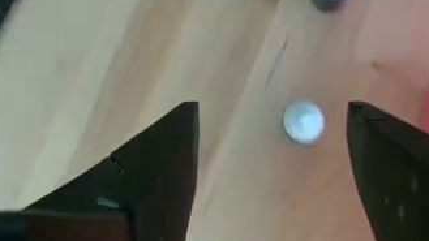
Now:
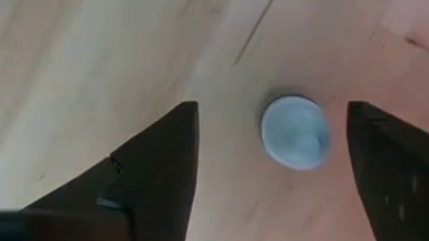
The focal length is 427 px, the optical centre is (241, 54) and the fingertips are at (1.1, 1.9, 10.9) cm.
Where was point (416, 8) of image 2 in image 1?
[375, 45]
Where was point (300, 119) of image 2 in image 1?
[307, 113]
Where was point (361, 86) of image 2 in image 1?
[347, 96]
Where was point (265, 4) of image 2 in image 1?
[279, 51]
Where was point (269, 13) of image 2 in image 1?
[282, 57]
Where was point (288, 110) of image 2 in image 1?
[299, 109]
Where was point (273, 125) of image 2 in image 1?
[290, 119]
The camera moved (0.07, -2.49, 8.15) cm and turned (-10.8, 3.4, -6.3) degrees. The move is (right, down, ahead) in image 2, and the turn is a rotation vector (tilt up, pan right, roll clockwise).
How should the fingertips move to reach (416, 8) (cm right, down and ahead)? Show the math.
In image 1: (375, 45)
Lens distortion: small
With the camera's turn undone = (375, 45) rotated by (10.8, -3.4, 6.3) degrees = (354, -22)
Disparity in x = 354 - 416 = -62 px
Pixels from centre = 354 - 241 = 113 px
Depth = (focal length · move right - pixels from centre · move ahead) / disparity = (427 · 0.07 - 113 · 8.15) / (-62) = (29.89 - 920.95) / (-62) = -891.06 / (-62) = 14.4 cm
Right of the camera = (x - centre x) · depth / focal length = (416 - 241) · 14.4 / 427 = 5.9 cm
Down from the camera = (y - centre y) · depth / focal length = (8 - 54) · 14.4 / 427 = -1.6 cm
Offset = (right, down, depth) - fingertips = (5.9, -1.6, 14.4) - (1.1, 1.9, 10.9) = (4.8, -3.5, 3.5) cm
Between the fingers? no
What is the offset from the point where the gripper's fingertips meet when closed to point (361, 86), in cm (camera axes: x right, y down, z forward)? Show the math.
In image 1: (347, 96)
Lens distortion: small
With the camera's turn undone = (347, 96) rotated by (10.8, -3.4, 6.3) degrees = (319, 25)
Disparity in y = 25 - 86 = -61 px
Pixels from centre = 25 - 54 = -29 px
Depth = (focal length · move down - pixels from centre · move ahead) / disparity = (427 · (-2.49) - (-29) · 8.15) / (-61) = (-1063.23 - (-236.35)) / (-61) = -826.88 / (-61) = 13.6 cm
Right of the camera = (x - centre x) · depth / focal length = (361 - 241) · 13.6 / 427 = 3.8 cm
Down from the camera = (y - centre y) · depth / focal length = (86 - 54) · 13.6 / 427 = 1.0 cm
Offset = (right, down, depth) - fingertips = (3.8, 1.0, 13.6) - (1.1, 1.9, 10.9) = (2.7, -0.9, 2.7) cm
Between the fingers? no
